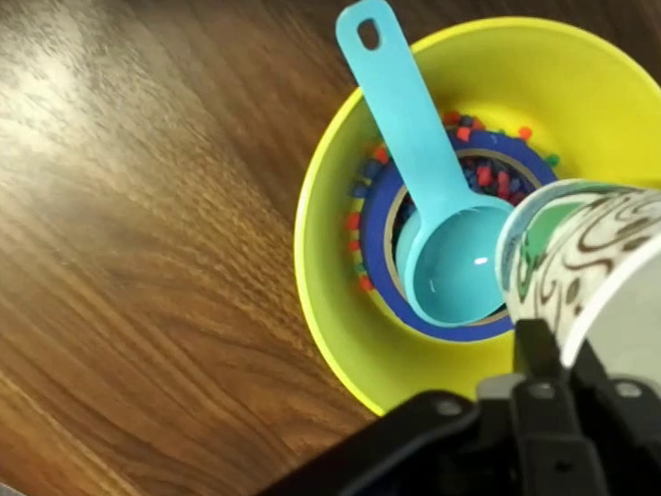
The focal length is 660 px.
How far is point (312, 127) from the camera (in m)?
0.302
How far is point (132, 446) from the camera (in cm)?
31.6
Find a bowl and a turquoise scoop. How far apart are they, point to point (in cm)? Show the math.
Bowl: at (603, 104), depth ≈ 29.0 cm
Turquoise scoop: at (457, 261), depth ≈ 29.3 cm
Difference in the image plane ≈ 9.4 cm
Depth difference = 29.3 - 29.0 = 0.3 cm
Total distance = √(difference in the image plane² + depth difference²) = √(9.4² + 0.3²) = 9.4 cm
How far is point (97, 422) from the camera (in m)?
0.310
